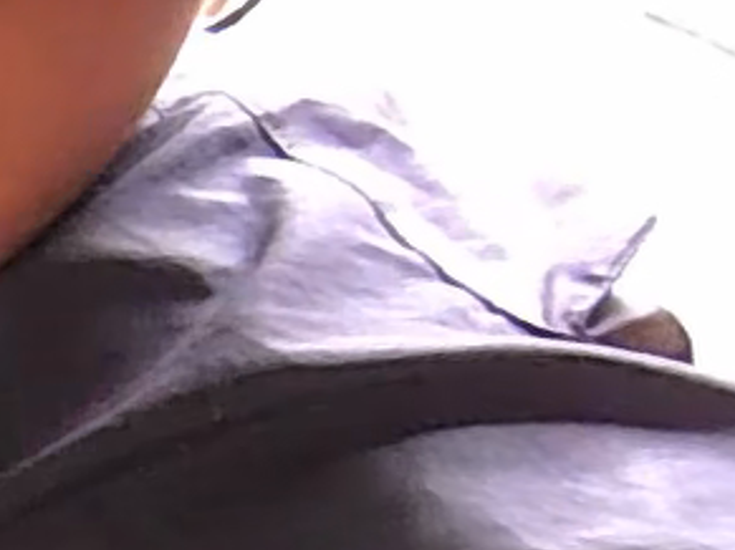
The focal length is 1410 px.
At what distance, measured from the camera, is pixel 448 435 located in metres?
0.258

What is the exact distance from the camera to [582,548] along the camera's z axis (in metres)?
0.240

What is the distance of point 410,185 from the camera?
32.5 cm

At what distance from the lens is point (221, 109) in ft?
1.065

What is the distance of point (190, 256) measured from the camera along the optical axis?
0.953 feet

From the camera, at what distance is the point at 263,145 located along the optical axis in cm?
32.0

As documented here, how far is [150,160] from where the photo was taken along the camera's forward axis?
0.309 metres

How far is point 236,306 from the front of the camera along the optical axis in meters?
0.271
